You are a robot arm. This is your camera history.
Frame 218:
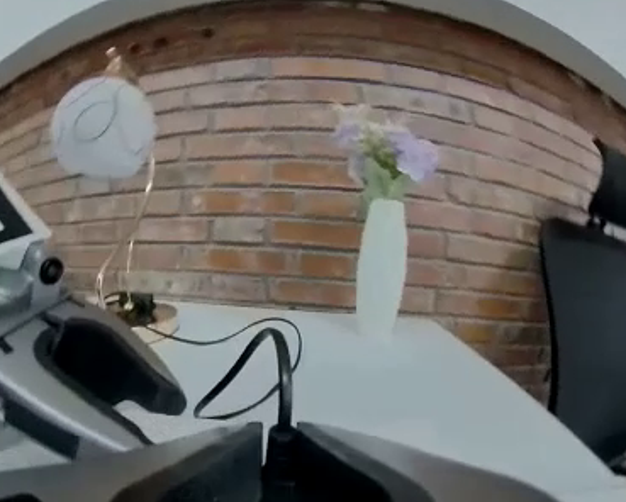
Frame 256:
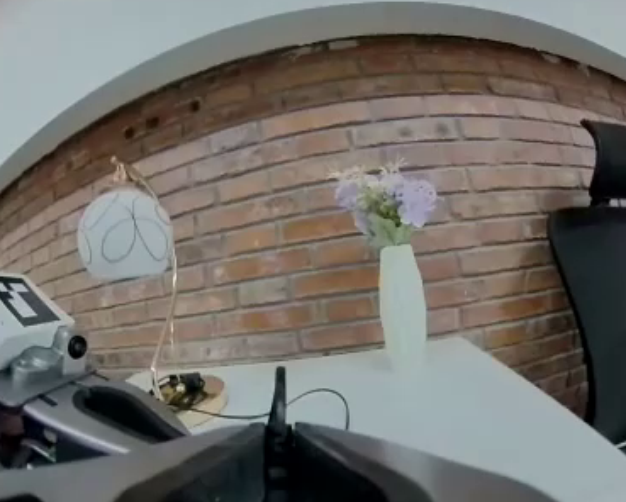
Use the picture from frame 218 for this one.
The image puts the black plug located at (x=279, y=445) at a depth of eighty-seven millimetres.
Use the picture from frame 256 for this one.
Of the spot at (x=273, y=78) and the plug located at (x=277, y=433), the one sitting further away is the spot at (x=273, y=78).
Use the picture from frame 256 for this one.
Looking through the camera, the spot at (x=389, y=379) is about three hundred ninety-two millimetres away.
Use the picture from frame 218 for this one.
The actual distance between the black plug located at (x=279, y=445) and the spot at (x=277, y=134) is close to five hundred thirty-four millimetres.
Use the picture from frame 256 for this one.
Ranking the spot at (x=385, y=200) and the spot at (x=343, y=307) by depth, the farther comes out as the spot at (x=343, y=307).
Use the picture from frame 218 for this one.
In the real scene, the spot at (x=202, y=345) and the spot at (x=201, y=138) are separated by four hundred twenty-nine millimetres, point to point.
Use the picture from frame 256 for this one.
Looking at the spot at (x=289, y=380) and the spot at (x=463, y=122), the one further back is the spot at (x=463, y=122).
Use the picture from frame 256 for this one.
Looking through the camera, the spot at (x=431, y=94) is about five hundred forty-six millimetres away.
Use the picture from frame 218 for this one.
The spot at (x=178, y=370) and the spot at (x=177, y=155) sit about four hundred sixty millimetres from each other.
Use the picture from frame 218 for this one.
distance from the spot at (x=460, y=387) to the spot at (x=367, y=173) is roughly three hundred ten millimetres
